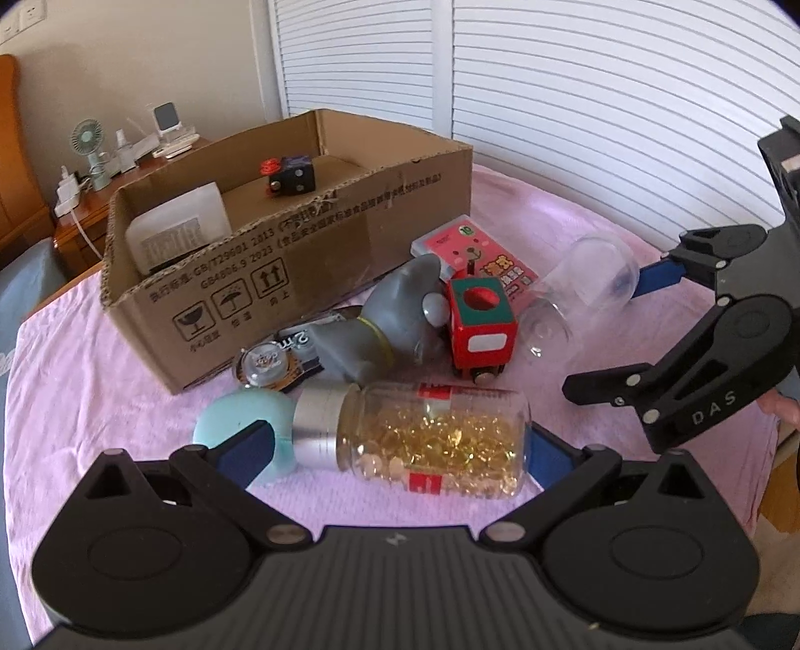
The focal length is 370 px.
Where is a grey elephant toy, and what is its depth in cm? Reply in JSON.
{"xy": [404, 314], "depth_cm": 16.9}
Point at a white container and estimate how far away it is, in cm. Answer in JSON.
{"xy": [184, 224], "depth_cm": 23.6}
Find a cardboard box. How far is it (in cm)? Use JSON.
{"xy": [390, 181], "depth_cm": 20.8}
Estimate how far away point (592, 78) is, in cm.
36.5
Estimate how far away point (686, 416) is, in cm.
10.5
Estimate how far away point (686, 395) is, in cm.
11.1
